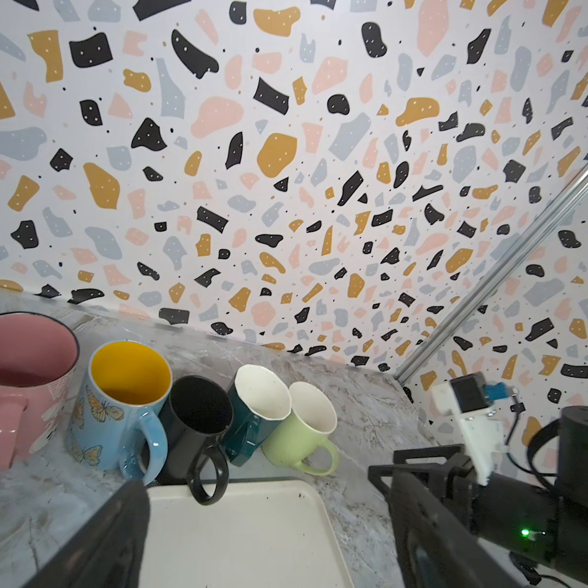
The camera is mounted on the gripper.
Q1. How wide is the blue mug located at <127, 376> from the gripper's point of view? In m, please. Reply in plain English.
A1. The blue mug located at <127, 376> is approximately 0.082 meters in width.

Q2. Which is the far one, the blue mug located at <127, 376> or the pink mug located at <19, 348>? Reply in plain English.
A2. For the blue mug located at <127, 376> versus the pink mug located at <19, 348>, the deeper object is the blue mug.

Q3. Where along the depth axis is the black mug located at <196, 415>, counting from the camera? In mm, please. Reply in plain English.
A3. Seen from the camera, the black mug located at <196, 415> lies at a depth of 426 millimeters.

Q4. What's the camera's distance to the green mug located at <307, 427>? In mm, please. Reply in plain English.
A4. In this image, the depth of the green mug located at <307, 427> is roughly 436 millimeters.

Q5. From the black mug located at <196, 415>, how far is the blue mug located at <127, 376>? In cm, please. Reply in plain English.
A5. The straight-line distance between the black mug located at <196, 415> and the blue mug located at <127, 376> is 9.9 centimeters.

